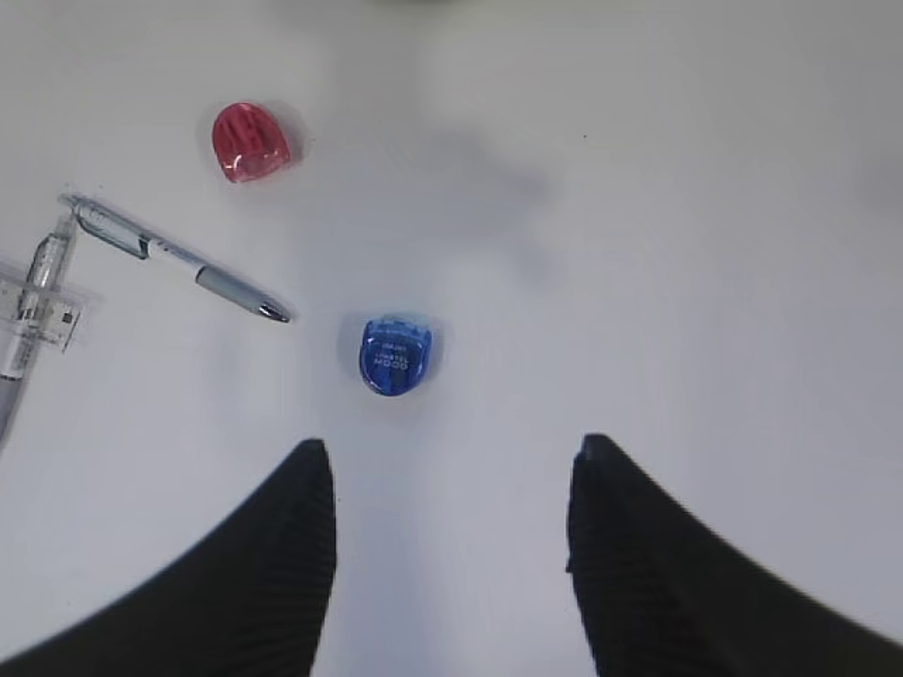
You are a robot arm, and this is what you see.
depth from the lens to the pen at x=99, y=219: 39.6 cm
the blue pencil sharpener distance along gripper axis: 23.2 cm
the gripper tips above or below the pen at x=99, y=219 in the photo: below
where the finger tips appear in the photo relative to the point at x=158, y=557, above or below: above
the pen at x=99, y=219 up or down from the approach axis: down
